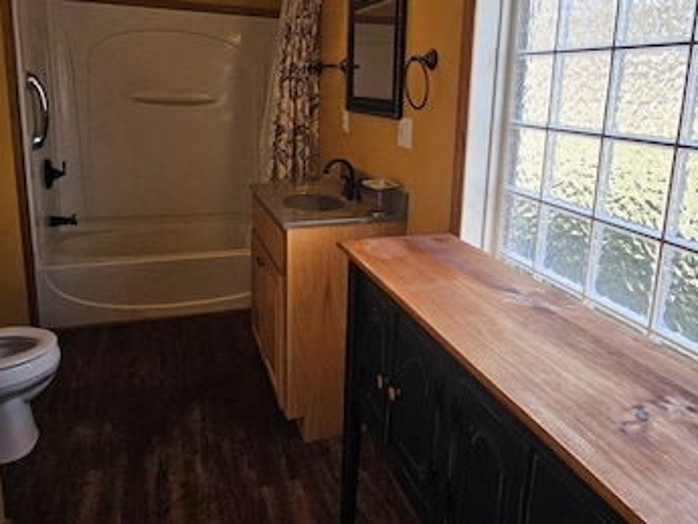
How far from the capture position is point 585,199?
138 cm

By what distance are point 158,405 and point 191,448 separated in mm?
353

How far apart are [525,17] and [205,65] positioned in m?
2.71

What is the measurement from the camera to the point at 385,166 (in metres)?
2.25

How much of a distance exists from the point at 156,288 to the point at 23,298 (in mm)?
662

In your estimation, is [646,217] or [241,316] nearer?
[646,217]

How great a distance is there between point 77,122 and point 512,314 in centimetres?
336

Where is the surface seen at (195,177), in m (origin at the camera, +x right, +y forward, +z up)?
(-1.12, 3.90, 0.65)

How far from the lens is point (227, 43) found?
11.9 ft

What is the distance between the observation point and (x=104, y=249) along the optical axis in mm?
3635

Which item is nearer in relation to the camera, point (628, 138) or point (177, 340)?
point (628, 138)

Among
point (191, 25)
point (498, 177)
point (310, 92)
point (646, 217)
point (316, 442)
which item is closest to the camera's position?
point (646, 217)

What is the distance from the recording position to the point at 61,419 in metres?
2.35

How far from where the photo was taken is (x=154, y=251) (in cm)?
376

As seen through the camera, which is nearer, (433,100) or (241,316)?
(433,100)

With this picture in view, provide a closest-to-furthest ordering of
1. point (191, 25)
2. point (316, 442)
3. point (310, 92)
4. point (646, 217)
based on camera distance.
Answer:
point (646, 217), point (316, 442), point (310, 92), point (191, 25)

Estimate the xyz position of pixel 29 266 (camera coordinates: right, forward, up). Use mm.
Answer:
(-1699, 2936, 2)

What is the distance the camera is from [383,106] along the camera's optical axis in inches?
85.9

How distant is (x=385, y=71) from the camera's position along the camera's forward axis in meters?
2.14

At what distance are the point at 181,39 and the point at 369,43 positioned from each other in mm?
1871

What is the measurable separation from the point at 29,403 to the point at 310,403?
1125 millimetres

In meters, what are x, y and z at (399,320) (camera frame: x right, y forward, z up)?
(0.12, 1.31, -0.13)

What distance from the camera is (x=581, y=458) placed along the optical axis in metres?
0.73
